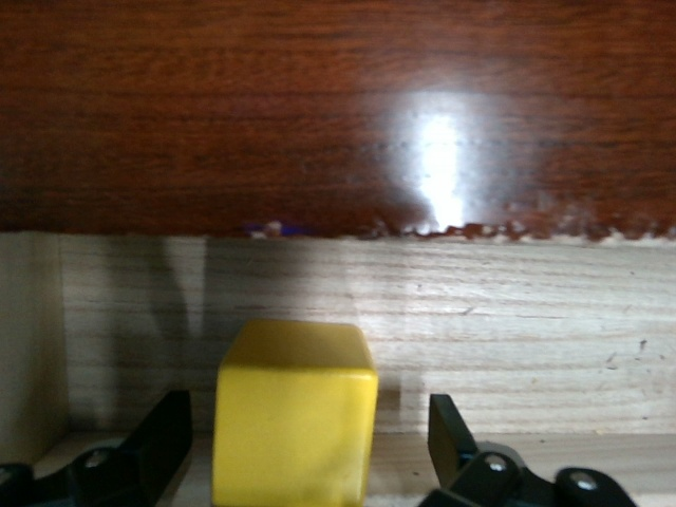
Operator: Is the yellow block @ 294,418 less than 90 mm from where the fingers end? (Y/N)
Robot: Y
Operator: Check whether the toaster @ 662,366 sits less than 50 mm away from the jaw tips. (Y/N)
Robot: toaster not visible
